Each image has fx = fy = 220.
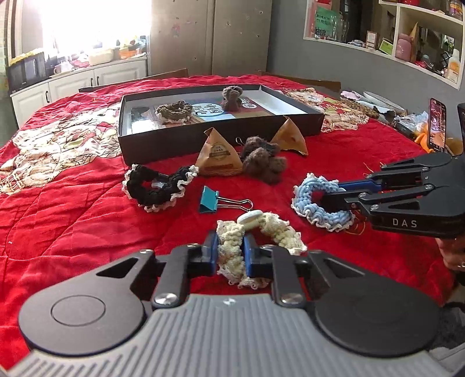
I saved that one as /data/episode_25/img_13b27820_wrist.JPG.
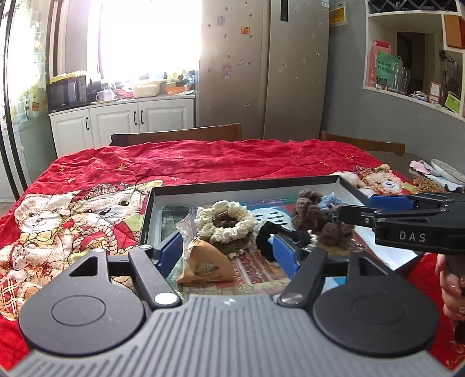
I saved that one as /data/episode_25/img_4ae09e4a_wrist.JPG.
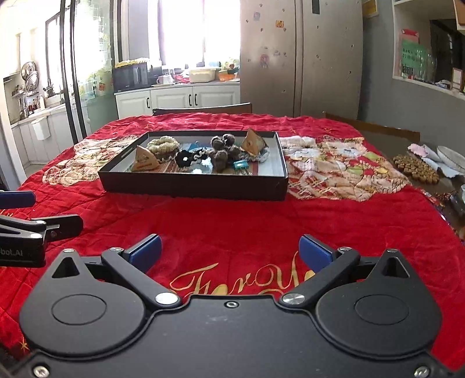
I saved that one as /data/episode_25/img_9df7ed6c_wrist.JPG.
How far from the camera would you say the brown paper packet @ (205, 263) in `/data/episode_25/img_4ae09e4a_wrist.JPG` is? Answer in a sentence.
The camera is 7.0 in from the brown paper packet @ (205, 263) in `/data/episode_25/img_4ae09e4a_wrist.JPG`.

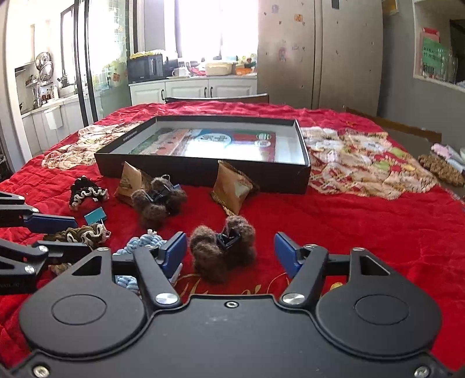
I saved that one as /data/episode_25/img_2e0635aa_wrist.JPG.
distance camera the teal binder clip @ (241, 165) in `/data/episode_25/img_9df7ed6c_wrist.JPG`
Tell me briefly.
Roughly 15.4 in.

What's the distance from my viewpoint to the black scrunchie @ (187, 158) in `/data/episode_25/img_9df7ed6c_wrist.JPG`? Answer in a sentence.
It's 16.3 in away.

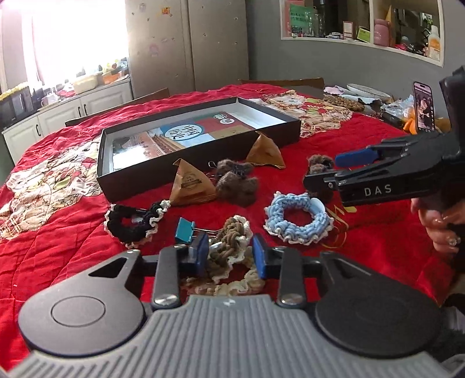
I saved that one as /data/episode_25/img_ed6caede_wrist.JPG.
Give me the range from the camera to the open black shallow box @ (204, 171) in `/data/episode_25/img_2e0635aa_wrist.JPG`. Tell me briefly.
Close to 10.6 in.

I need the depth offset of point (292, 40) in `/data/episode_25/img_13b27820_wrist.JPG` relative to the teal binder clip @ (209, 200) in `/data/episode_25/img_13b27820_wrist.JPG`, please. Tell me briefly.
Roughly 43.0 in.

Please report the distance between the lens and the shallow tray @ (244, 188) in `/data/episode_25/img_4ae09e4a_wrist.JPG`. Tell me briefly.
Close to 12.8 in.

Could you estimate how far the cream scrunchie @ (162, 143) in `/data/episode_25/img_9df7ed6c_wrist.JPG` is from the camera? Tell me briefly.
17.9 in, roughly.

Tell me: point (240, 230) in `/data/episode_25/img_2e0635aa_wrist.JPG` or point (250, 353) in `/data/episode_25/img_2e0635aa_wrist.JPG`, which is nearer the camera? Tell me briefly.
Point (250, 353) in `/data/episode_25/img_2e0635aa_wrist.JPG`, by the look of it.

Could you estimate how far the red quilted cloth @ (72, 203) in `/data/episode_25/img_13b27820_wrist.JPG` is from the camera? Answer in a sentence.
It's about 7.3 in away.

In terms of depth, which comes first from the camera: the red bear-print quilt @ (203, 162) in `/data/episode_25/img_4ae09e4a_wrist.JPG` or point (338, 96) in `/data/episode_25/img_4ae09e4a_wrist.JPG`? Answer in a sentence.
The nearer one is the red bear-print quilt @ (203, 162) in `/data/episode_25/img_4ae09e4a_wrist.JPG`.

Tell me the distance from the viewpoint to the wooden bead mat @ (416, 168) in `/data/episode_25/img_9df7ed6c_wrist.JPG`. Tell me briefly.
Roughly 16.5 in.

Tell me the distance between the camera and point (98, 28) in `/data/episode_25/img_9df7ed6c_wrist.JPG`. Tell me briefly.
Maybe 61.7 in.

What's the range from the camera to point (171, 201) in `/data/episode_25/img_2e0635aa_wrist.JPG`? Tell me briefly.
Roughly 8.8 in.

